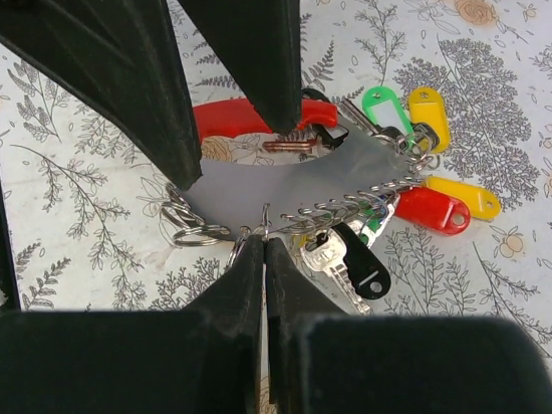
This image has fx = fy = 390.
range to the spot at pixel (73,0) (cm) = 9.4
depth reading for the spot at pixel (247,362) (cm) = 5.0
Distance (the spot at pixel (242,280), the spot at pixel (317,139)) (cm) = 15.7
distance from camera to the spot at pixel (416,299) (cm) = 21.6
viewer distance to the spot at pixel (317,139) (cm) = 24.0
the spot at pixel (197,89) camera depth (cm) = 25.3
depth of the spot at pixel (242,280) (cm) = 9.9
